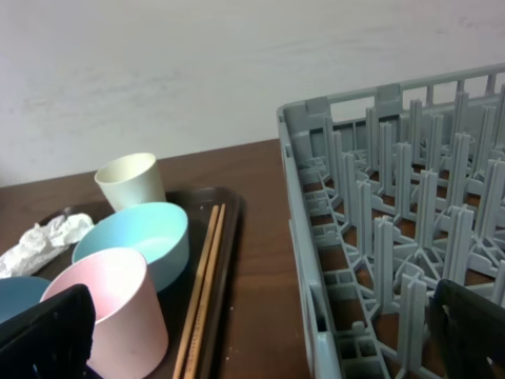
The along-axis distance from the fingertips to the black tray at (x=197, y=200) works out to 35.3 centimetres.
Only counting the approach direction, the tissue is forward of the fingertip plane by 27.9 centimetres.
To bring the fingertips to the pink cup, the gripper must move 8.6 centimetres to the left, 12.2 centimetres down and 9.0 centimetres forward.
Lining my fingers up with the tissue takes a sideways move of 25.9 centimetres to the left.
